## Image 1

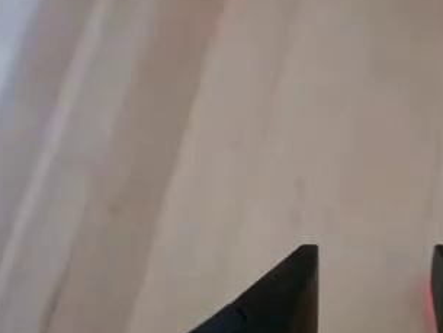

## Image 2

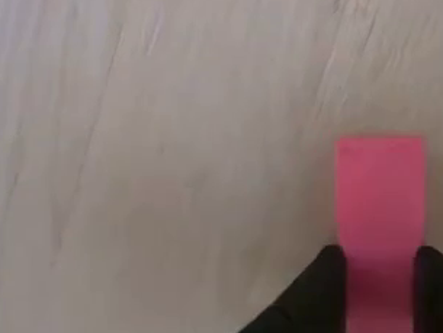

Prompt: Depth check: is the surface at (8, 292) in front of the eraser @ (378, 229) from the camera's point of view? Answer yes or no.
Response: no

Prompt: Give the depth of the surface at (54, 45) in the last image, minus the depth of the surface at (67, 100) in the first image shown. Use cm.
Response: -21.3 centimetres

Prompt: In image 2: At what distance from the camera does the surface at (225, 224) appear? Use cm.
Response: around 10.3 centimetres

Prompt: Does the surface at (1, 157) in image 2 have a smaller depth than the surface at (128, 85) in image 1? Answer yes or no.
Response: yes

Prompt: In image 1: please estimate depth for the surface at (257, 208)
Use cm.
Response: around 24.5 centimetres

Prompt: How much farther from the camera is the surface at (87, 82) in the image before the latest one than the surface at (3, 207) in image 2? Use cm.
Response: 20.7 centimetres

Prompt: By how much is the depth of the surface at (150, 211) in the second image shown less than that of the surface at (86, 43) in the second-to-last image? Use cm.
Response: 22.6 centimetres

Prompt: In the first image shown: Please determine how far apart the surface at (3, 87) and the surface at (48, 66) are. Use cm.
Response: around 3.5 centimetres

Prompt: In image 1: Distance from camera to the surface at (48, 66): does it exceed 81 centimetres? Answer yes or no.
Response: no

